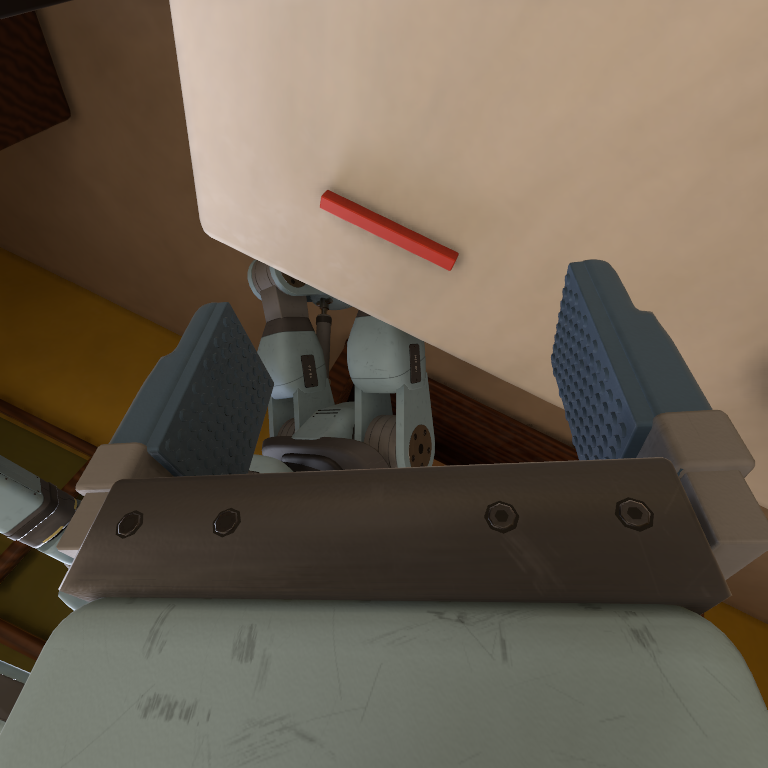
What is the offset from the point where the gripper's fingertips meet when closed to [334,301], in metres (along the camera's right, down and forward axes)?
(-0.149, -0.226, 1.098)

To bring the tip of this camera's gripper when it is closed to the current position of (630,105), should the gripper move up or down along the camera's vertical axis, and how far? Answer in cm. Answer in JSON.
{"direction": "up", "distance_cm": 21.5}

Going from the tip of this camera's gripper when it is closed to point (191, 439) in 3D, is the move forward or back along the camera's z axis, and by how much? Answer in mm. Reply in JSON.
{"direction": "back", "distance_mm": 29}

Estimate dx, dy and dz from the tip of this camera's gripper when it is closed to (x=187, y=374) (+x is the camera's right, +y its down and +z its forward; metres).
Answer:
(-0.053, 0.014, -0.025)

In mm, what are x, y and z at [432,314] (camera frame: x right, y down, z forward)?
(70, -100, 601)

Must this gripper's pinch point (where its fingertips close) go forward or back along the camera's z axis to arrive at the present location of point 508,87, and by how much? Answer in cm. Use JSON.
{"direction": "forward", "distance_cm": 23.8}

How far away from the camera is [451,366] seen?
1815 millimetres

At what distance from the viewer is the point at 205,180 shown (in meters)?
0.57

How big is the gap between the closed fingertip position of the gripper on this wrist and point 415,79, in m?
0.38

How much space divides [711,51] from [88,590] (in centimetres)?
46.6

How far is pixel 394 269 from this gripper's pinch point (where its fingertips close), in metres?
0.46

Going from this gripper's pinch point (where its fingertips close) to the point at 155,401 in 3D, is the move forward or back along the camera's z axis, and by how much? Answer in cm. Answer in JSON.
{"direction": "back", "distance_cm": 3.1}

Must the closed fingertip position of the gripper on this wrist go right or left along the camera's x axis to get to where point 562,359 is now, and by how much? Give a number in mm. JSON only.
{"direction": "right", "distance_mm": 47}

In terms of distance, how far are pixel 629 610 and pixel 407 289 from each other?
1.821 ft

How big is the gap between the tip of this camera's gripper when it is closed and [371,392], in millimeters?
788

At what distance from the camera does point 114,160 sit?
1.65 meters

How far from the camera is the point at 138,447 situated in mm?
90

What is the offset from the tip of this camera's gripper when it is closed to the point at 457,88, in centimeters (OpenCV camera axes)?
(6.3, -25.5, 25.3)

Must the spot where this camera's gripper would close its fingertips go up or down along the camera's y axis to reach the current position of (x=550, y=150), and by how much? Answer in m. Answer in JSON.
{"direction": "up", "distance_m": 0.203}

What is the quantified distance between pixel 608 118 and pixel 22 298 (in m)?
3.04
